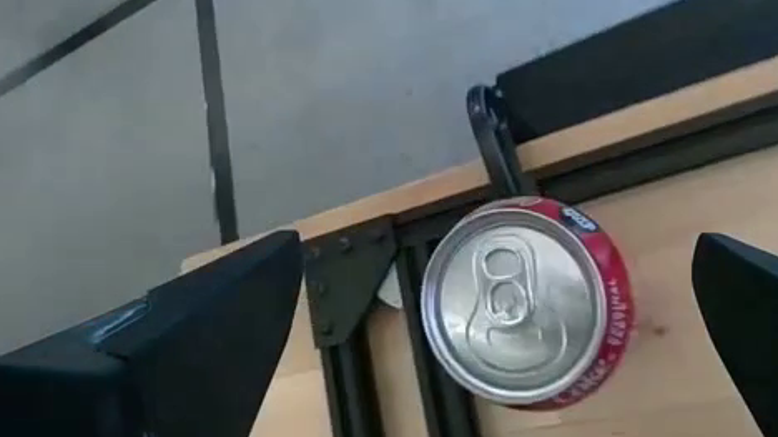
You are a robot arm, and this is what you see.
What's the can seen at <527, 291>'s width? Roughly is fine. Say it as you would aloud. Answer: sixty millimetres
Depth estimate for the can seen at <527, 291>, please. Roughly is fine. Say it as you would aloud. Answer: one hundred fifty millimetres
